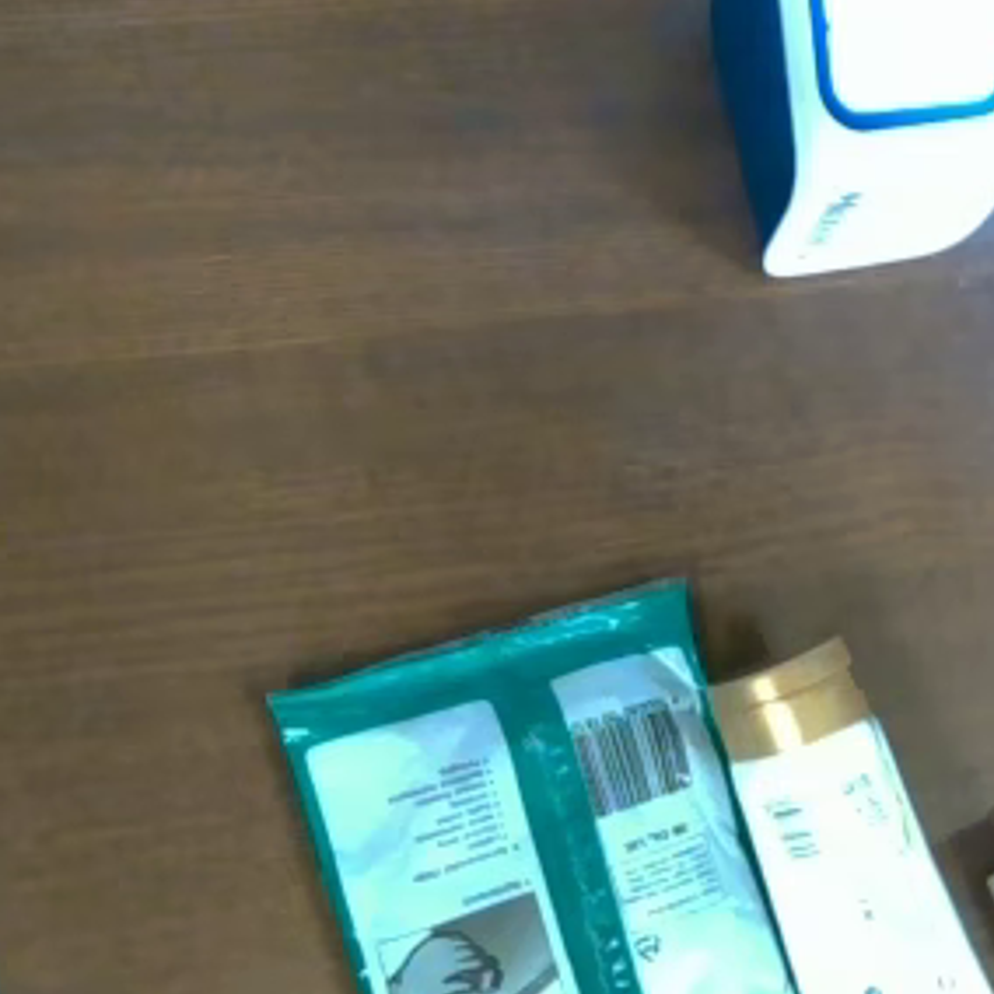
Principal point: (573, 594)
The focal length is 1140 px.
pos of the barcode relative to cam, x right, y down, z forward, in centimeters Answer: [1.9, 5.2, 37.2]
